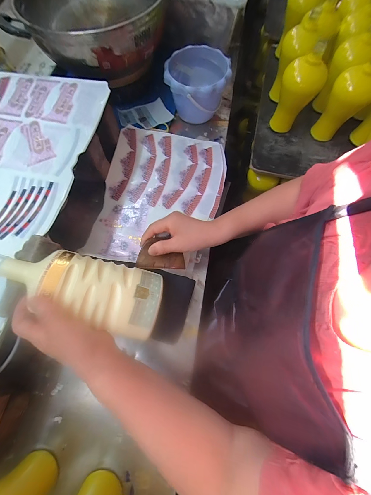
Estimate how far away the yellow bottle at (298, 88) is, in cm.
56.4
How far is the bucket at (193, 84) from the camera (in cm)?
53.9
